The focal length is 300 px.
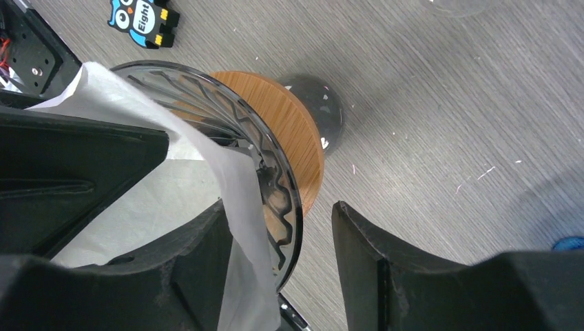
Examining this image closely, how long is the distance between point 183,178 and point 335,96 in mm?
179

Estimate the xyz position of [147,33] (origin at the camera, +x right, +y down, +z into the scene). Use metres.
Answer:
(-0.142, -0.137, 0.299)

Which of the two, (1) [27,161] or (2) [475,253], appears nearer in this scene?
(1) [27,161]

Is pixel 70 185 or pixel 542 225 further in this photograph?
pixel 542 225

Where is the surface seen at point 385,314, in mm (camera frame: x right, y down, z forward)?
(23, 35, 71)

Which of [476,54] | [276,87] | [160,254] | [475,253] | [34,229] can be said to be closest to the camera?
[160,254]

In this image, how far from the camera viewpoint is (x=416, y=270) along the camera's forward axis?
5.9 cm

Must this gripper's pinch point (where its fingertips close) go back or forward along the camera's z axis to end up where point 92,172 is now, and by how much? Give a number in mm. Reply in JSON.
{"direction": "back", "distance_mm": 40}

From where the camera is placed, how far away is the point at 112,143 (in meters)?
0.11

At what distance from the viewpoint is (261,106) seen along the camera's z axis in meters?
0.15

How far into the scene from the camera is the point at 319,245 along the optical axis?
0.34 meters

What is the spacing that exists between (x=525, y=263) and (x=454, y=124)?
25.6 centimetres

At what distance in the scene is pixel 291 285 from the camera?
0.37 metres

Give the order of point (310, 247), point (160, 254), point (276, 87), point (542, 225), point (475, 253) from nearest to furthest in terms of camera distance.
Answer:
1. point (160, 254)
2. point (276, 87)
3. point (542, 225)
4. point (475, 253)
5. point (310, 247)

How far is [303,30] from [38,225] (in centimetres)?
24.4

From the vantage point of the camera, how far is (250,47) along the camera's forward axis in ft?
0.95

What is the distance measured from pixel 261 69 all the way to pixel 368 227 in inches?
9.08

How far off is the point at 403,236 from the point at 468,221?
0.06 metres

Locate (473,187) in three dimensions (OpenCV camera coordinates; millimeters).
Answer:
(168, 16, 268)

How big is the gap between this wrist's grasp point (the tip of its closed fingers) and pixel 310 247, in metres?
0.21

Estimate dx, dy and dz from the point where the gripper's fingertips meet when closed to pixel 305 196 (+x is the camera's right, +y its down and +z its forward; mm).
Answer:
(12, -3, 15)

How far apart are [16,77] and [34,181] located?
0.42 meters

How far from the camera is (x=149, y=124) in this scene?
0.12 meters

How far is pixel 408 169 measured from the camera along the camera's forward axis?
0.921 ft

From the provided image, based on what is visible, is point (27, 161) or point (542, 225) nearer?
point (27, 161)

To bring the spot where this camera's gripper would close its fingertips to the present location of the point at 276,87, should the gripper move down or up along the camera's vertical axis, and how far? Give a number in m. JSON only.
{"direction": "up", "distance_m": 0.059}

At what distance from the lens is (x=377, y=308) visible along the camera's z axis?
0.08 metres
